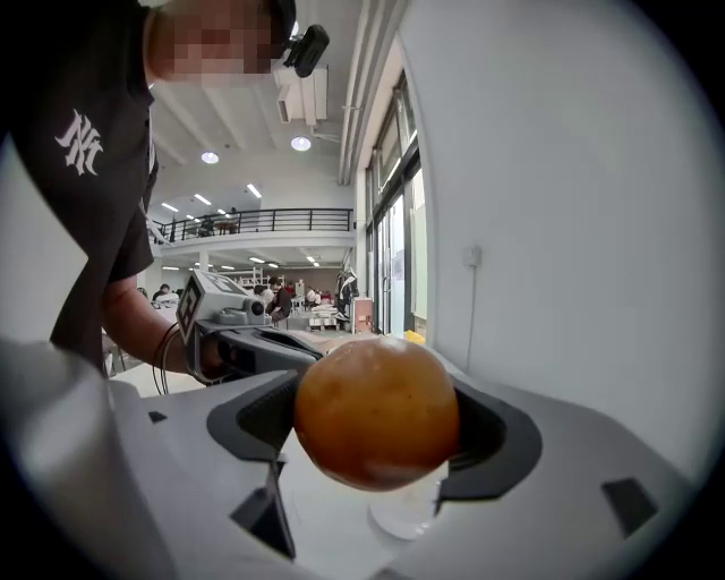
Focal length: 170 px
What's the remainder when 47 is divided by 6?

The remainder is 5.

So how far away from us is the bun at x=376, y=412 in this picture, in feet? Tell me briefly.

Roughly 0.2 feet.

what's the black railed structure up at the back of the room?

A balcony railing

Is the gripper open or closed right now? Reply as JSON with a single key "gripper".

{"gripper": "open"}

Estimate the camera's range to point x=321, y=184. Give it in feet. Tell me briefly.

Its depth is about 14.9 feet.

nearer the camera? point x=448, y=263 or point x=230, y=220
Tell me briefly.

Pretty sure it's point x=448, y=263.

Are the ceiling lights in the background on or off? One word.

On

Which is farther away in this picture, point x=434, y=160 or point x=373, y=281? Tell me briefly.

Point x=373, y=281, it's more distant.

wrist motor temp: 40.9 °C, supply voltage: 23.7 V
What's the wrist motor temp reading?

The wrist motor temperature is 40.9 °C.

